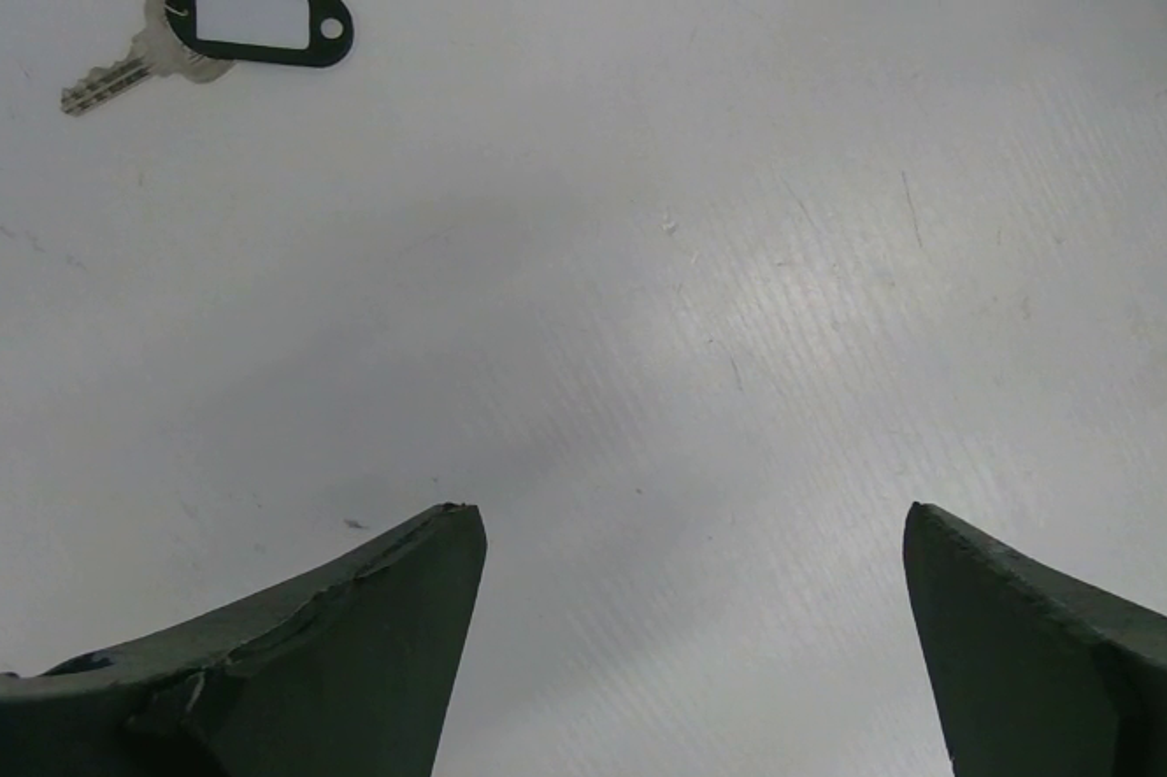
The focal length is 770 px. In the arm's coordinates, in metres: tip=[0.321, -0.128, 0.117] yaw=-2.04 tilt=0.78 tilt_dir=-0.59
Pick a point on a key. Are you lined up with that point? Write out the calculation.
Key: pixel (157, 57)
Going straight down, the gripper lands at: (658, 455)
Gap right in the image ≈ -0.142 m
Gap up in the image ≈ 0.116 m
Image right, in the arm's axes = (cos(yaw), sin(yaw)) = (cos(-2.04), sin(-2.04)) = (-0.452, -0.892)
Image up, in the arm's axes = (-sin(yaw), cos(yaw)) = (0.892, -0.452)
Move = gap right · image right + gap up · image up = -0.142 · (-0.452, -0.892) + 0.116 · (0.892, -0.452) = (0.168, 0.074) m
New position = tip + move = (0.321, -0.128) + (0.168, 0.074) = (0.489, -0.054) m
Length of the move = √(0.168² + 0.074²) = 0.184 m
Lined up (within 0.02 m)? 0.184 ≥ 0.02, so no
